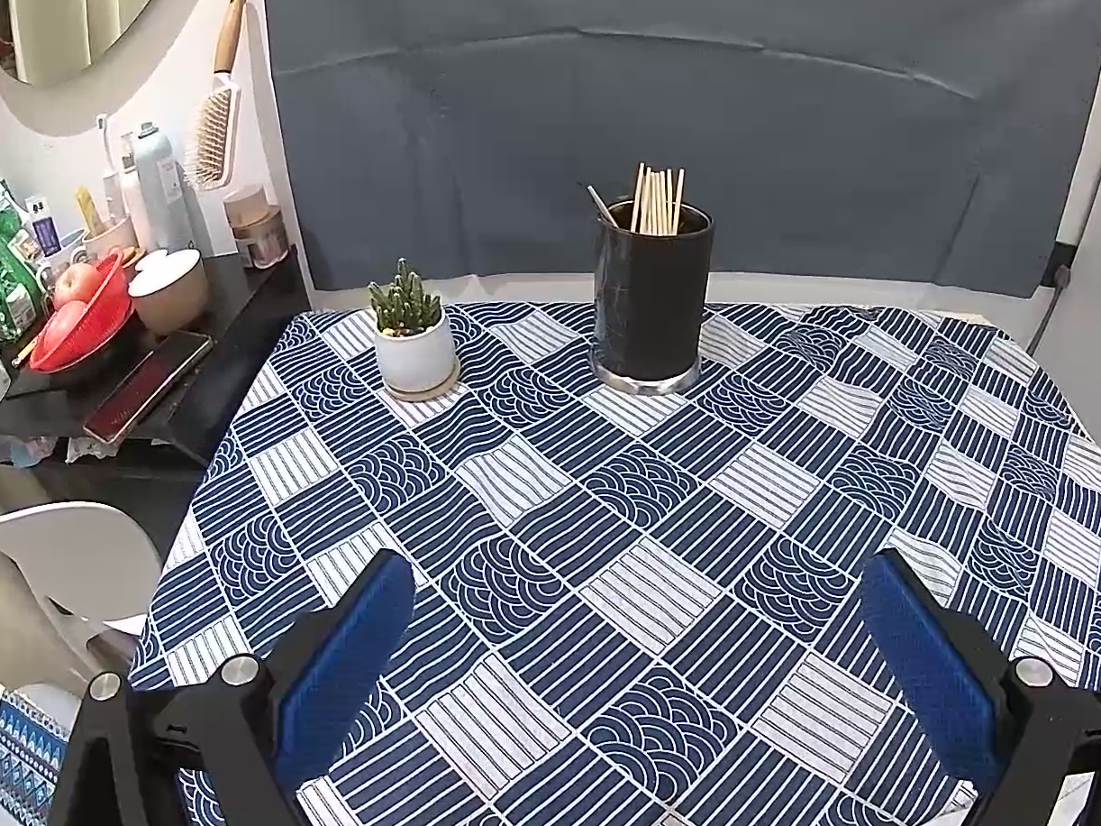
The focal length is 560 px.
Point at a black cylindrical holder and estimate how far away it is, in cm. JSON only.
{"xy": [648, 277], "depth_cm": 47.4}
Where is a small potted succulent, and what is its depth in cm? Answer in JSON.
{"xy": [413, 330], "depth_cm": 48.9}
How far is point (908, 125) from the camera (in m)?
0.610
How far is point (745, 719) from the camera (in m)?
0.306
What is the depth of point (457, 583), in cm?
37.0
